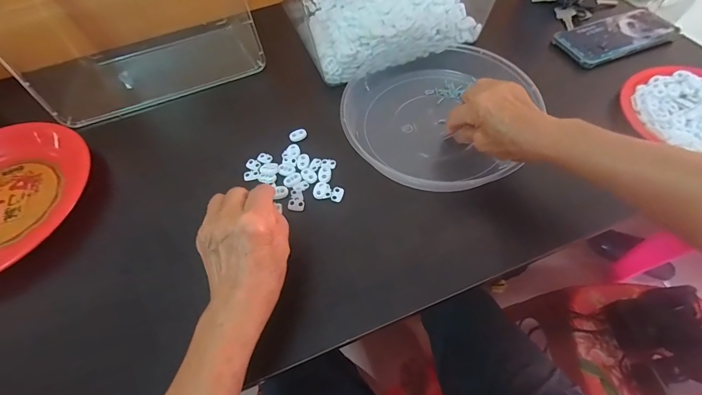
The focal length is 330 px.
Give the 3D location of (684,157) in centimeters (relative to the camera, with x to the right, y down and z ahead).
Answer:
(25.4, -3.1, 25.3)

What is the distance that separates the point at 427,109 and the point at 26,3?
59.6 cm

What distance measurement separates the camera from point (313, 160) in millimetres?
413

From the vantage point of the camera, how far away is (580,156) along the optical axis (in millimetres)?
283

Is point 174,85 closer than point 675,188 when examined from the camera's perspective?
No

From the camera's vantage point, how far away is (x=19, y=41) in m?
0.491

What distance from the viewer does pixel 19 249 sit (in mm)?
367

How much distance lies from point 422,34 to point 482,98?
18.7 cm

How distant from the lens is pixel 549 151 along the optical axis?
0.296 m

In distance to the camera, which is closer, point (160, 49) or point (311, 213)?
point (311, 213)

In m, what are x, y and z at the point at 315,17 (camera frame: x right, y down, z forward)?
(-0.060, -0.305, 0.562)

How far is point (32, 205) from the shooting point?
407 millimetres

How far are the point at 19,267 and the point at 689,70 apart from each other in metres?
0.966

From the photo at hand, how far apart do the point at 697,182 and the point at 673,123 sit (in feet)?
0.705

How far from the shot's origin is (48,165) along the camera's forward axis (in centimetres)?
44.3

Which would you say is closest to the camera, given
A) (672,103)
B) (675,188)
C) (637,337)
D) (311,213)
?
(675,188)

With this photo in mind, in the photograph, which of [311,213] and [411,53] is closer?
[311,213]

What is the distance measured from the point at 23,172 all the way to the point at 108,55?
0.764 ft

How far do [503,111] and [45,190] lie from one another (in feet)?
1.793

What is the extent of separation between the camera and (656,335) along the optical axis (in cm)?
52.6

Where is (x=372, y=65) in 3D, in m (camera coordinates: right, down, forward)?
(0.031, -0.190, 0.477)

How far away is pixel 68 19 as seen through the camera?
526mm

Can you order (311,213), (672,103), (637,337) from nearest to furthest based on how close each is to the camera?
(311,213) → (672,103) → (637,337)
